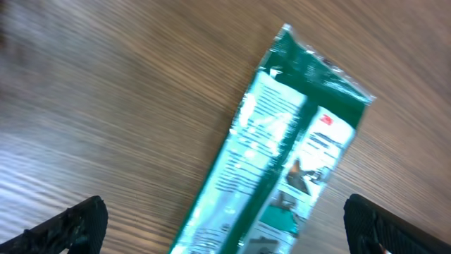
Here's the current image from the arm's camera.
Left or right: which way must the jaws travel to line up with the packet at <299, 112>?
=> right
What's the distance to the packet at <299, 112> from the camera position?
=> approx. 21.9 cm
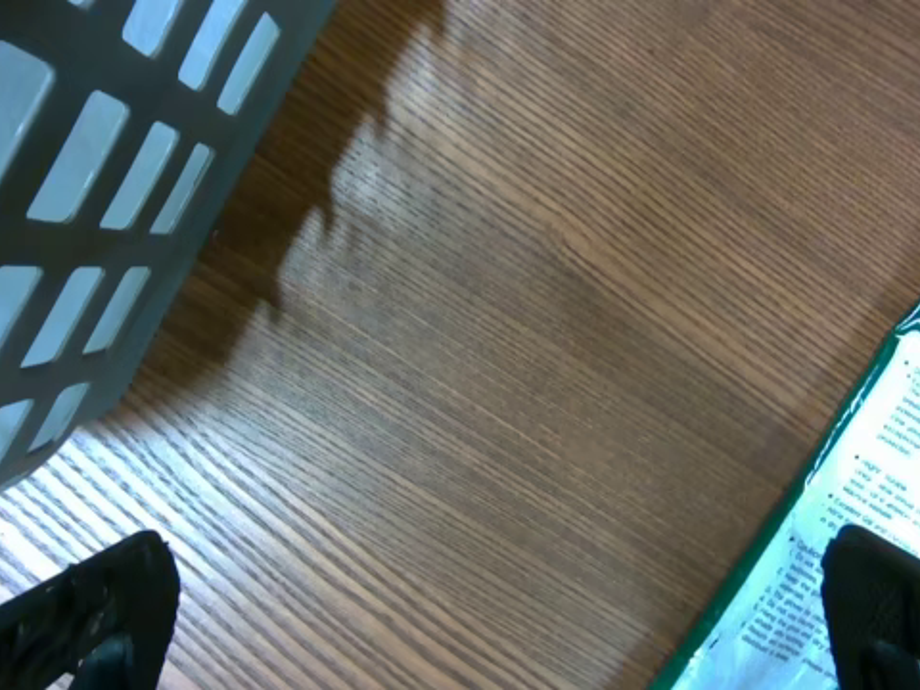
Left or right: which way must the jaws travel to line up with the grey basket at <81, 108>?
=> left
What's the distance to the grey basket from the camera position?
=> approx. 12.5 cm
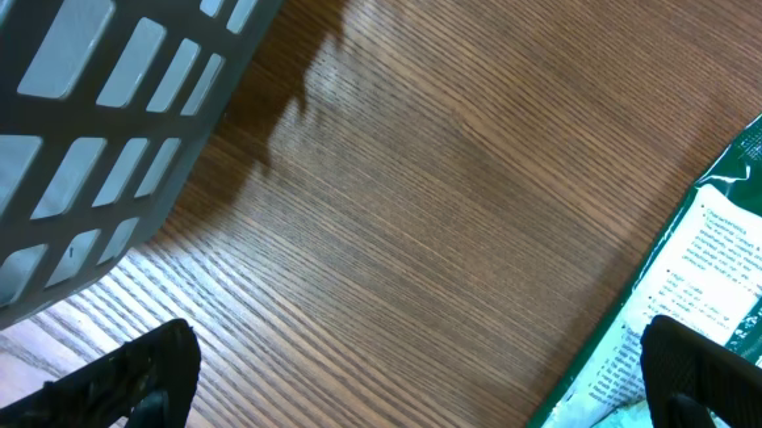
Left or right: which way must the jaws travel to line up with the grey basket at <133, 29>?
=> left
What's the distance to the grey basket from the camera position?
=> approx. 12.4 cm
